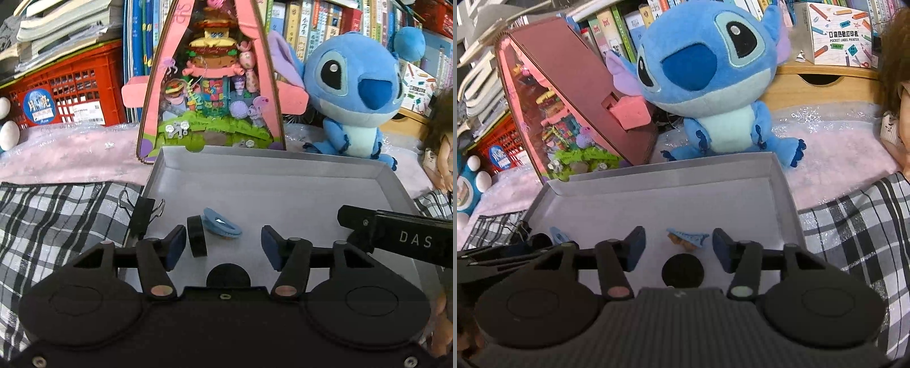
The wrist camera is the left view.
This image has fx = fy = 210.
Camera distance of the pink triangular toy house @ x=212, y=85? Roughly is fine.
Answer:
It's about 21 centimetres away.
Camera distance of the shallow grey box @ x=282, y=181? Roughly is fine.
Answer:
It's about 23 centimetres away.
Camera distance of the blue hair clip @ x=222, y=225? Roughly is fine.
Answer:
It's about 18 centimetres away.
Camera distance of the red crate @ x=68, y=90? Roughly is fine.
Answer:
It's about 25 centimetres away.
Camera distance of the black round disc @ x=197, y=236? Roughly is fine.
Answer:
It's about 15 centimetres away.
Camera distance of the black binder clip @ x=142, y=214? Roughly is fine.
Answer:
It's about 15 centimetres away.
